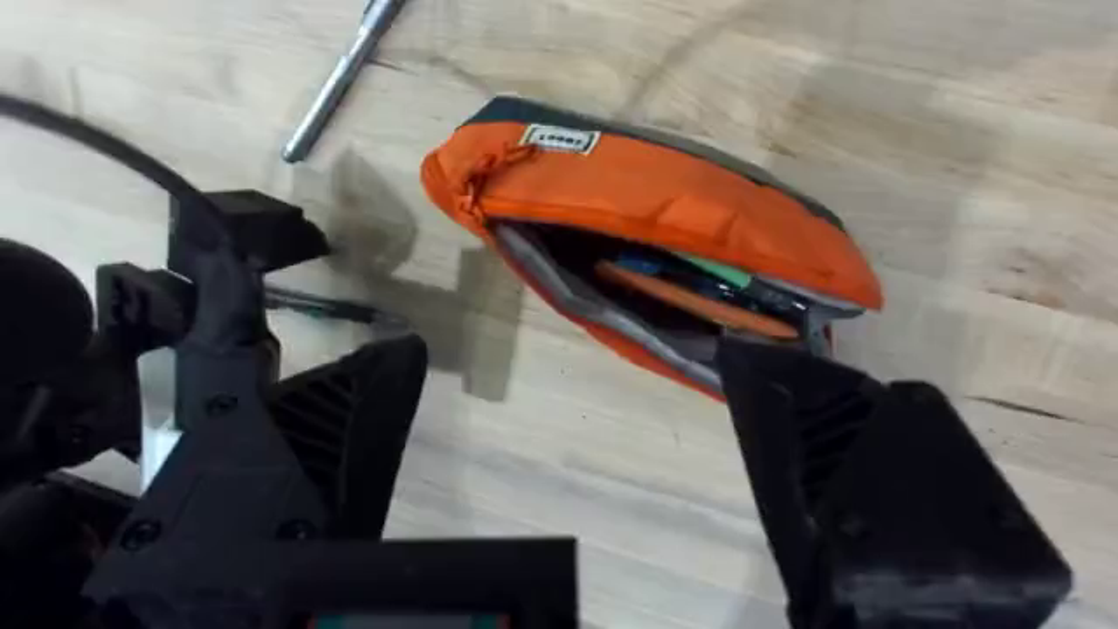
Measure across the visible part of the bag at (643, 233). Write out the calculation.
True size ≈ 22.2 cm
Endpoints: (463, 126), (828, 343)
Size in the image = √((828 - 463)² + (343 - 126)²) = 425 px
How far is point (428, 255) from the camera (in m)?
0.400
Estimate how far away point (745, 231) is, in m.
0.264
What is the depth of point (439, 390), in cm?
43.0
